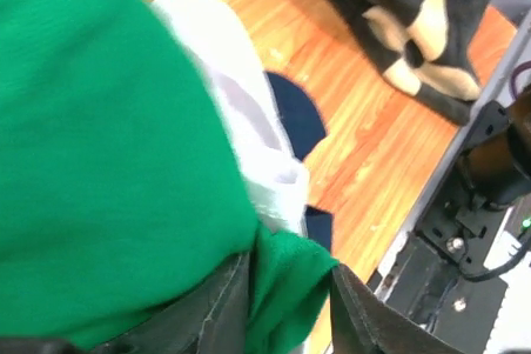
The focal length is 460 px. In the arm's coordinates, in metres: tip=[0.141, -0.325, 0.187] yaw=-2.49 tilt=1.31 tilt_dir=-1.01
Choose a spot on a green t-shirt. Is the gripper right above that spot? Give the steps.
Green t-shirt: at (78, 196)
Spot straight below the gripper: (287, 270)
Offset right in the image ≈ -0.061 m
Offset up in the image ≈ -0.001 m
Image right, in the arm's axes = (cos(yaw), sin(yaw)) = (cos(-2.49), sin(-2.49)) = (-0.795, -0.606)
Image up, in the arm's axes = (-sin(yaw), cos(yaw)) = (0.606, -0.795)
Move = offset right · image right + offset up · image up = -0.061 · (-0.795, -0.606) + (-0.001) · (0.606, -0.795) = (0.048, 0.038) m
Target = tip + move = (0.141, -0.325) + (0.048, 0.038) = (0.189, -0.287) m
Length of the move = √(0.048² + 0.038²) = 0.061 m
Lined up (within 0.02 m)? 0.061 ≥ 0.02, so no
